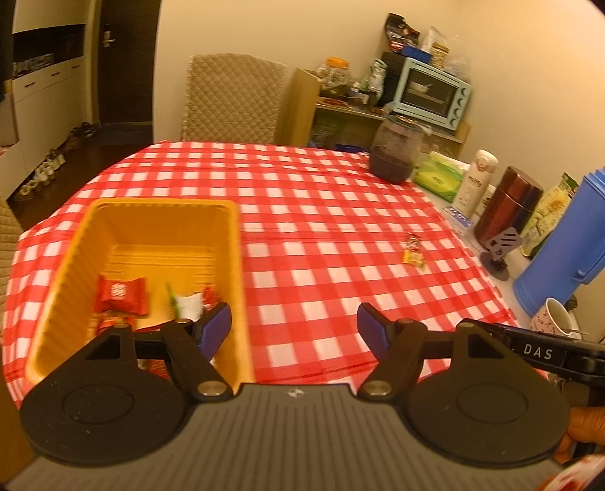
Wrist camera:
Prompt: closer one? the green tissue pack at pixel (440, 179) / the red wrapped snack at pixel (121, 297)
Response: red wrapped snack

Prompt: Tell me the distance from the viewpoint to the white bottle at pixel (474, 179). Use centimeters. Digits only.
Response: 58

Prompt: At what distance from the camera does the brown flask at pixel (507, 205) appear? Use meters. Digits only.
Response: 0.50

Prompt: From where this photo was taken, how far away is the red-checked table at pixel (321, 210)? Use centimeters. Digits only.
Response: 53

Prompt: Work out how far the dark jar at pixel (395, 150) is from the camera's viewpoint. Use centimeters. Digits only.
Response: 65

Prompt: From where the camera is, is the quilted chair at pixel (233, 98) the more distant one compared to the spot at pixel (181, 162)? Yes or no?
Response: yes

